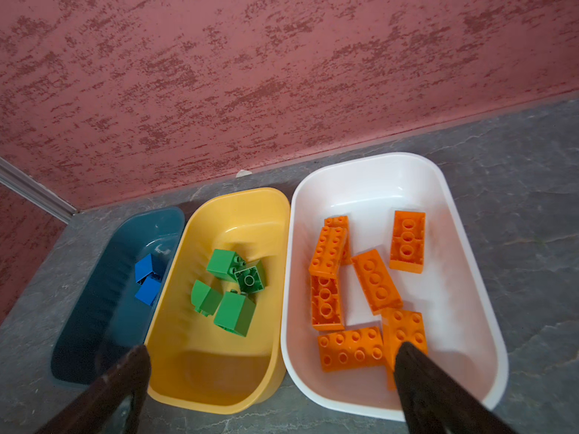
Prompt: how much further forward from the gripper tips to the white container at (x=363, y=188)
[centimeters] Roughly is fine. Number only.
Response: 25

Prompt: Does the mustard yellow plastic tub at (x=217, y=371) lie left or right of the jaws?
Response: left

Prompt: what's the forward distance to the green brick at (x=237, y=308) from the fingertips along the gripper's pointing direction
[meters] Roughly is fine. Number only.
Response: 0.16

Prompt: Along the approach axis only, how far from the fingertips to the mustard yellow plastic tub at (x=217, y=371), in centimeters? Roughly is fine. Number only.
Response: 13

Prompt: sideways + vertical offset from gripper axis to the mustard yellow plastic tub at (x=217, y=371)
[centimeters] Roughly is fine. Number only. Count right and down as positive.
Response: [-6, 20]

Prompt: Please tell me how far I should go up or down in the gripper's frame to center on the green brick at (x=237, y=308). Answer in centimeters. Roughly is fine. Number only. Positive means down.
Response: 14

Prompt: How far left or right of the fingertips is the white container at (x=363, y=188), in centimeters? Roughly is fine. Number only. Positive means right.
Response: 13

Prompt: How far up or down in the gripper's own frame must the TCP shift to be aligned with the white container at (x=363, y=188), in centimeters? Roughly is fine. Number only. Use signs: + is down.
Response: 3

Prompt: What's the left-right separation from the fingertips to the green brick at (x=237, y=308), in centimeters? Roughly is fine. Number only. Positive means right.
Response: -4

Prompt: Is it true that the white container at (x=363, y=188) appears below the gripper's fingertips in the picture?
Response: no

